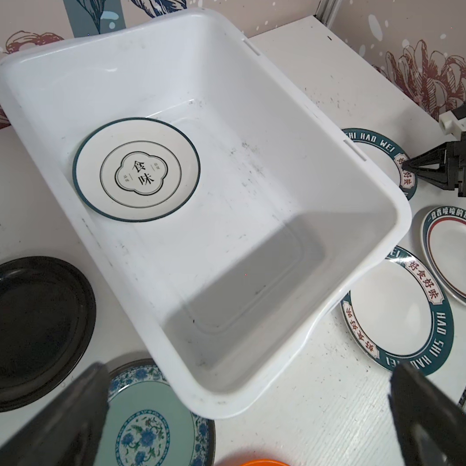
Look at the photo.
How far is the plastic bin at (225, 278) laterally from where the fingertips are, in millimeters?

28 millimeters to the left, roughly.

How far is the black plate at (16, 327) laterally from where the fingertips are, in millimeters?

257 millimeters to the left, roughly.

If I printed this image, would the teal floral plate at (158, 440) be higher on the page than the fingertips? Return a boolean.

False.

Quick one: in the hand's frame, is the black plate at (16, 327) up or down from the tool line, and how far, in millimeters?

The TCP, moving up or down in the gripper frame to center on the black plate at (16, 327), needs to go 178 millimeters down.

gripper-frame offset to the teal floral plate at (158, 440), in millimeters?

Move the gripper 94 millimeters to the left, 265 millimeters down and 119 millimeters forward.

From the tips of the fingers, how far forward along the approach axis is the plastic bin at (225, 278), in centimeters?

Something like 26.7 centimeters.

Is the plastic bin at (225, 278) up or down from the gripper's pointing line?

In the gripper's own frame, the vertical direction toward the plastic bin at (225, 278) is down.

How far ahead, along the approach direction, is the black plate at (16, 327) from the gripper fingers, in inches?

Roughly 7.2 inches ahead of the tips.

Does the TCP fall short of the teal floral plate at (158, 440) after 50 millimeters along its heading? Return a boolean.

True

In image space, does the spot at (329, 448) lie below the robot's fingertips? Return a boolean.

True.

